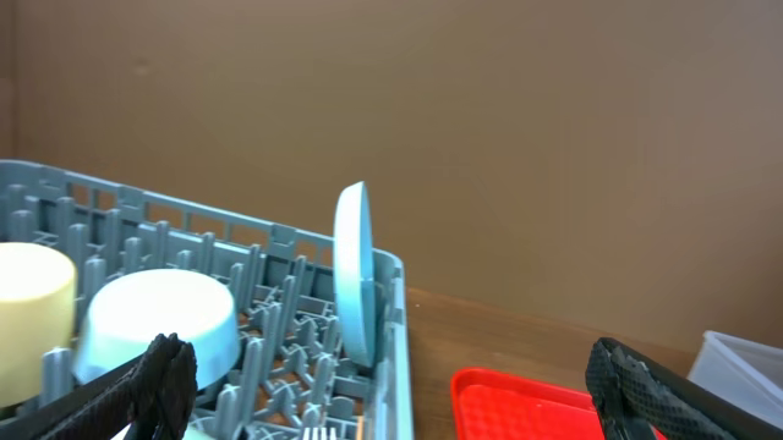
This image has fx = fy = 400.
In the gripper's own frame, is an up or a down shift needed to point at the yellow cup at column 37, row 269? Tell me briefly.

Go down.

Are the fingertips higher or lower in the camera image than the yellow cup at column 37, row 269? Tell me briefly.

The fingertips are lower in the camera image.

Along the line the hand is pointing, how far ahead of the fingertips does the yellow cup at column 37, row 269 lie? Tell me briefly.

It's 5.4 inches.

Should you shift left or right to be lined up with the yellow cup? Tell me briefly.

Left, as far as I can tell.

